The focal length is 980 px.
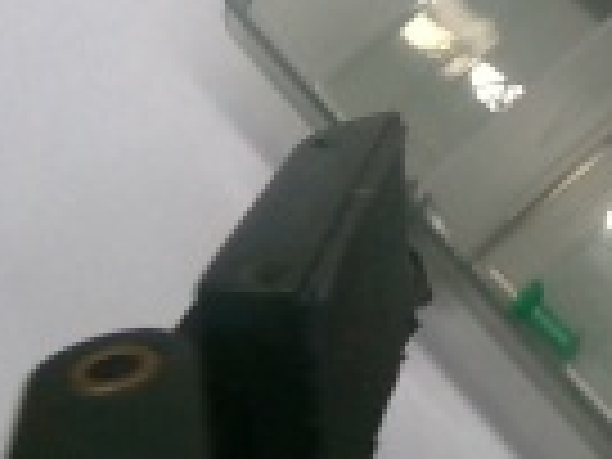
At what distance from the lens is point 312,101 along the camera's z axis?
0.480 ft

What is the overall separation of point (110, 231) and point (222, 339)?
127 mm

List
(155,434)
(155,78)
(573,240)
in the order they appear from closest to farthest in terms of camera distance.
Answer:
(155,434) → (573,240) → (155,78)

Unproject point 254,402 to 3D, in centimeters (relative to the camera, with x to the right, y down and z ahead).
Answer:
(-0.3, 1.2, 7.4)

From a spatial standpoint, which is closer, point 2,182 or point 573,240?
point 573,240

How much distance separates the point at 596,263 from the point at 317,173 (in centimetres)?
9.3

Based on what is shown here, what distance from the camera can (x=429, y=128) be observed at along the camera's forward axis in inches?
7.21

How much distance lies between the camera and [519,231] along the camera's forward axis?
171mm

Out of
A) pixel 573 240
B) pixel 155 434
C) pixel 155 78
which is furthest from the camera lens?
pixel 155 78

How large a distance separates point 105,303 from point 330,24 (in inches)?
2.55

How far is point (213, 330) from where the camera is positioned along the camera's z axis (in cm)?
7.3

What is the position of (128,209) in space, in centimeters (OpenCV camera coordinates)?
(-3.1, -0.4, 19.7)

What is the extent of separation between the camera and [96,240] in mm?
196

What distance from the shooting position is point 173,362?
7.2cm

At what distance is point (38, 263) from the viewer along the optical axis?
0.651ft

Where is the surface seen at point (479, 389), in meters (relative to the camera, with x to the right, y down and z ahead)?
(0.030, 0.027, 0.167)

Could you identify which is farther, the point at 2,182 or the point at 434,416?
the point at 2,182

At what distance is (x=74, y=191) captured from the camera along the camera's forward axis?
20.1 centimetres

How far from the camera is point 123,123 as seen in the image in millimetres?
202

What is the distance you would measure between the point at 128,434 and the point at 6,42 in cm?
16.4

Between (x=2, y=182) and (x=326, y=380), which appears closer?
(x=326, y=380)

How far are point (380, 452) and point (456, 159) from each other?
0.06m

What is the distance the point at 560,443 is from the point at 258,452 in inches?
3.91
